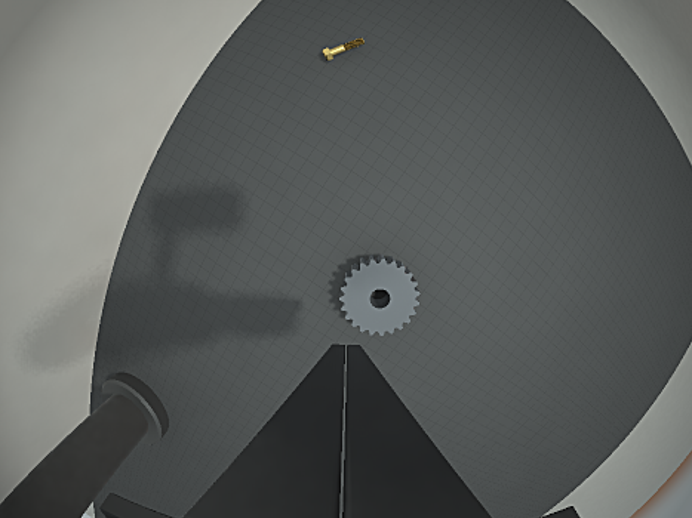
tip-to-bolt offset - 0.4 cm left, 18.6 cm up and 7.7 cm forward
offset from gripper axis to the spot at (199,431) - 15.7 cm left and 15.5 cm down
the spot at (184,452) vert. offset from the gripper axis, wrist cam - 19.8 cm down
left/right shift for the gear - 2.3 cm right
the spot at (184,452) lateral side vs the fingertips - left
